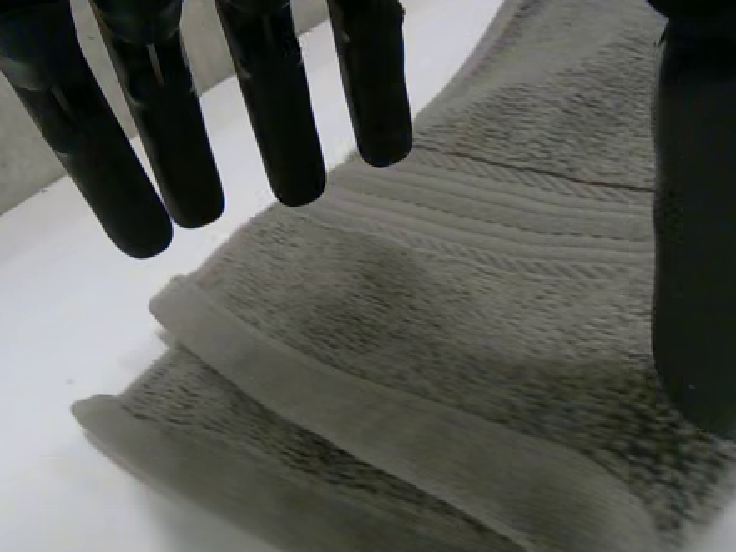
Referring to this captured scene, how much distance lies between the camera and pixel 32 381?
282mm

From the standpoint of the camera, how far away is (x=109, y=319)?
0.999ft

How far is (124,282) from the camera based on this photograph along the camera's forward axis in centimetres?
33.5

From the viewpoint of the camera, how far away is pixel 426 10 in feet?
1.822

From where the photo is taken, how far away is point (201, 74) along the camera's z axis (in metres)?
0.644

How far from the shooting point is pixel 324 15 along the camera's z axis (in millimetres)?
692

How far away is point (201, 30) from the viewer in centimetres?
63.4

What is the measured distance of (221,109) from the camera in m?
0.566

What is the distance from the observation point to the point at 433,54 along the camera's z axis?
0.450 metres
